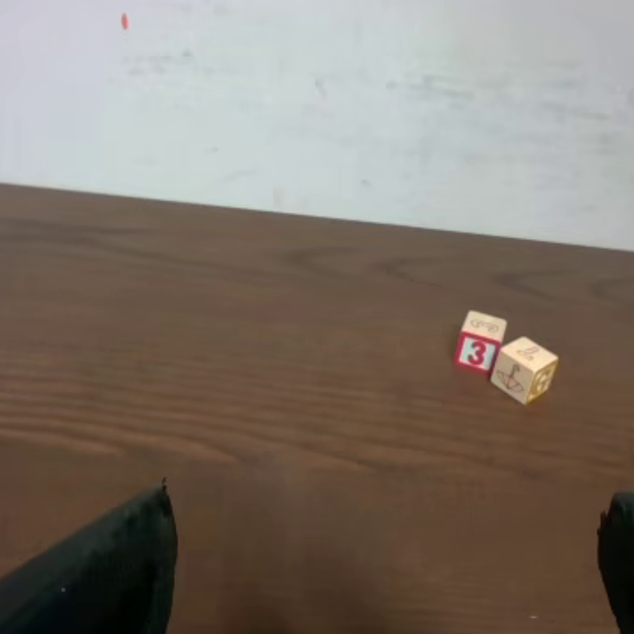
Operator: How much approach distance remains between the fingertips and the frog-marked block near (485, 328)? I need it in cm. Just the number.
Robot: 29.0
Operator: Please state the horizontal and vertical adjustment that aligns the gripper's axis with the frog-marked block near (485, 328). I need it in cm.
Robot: 6.7 to the right, 11.3 down
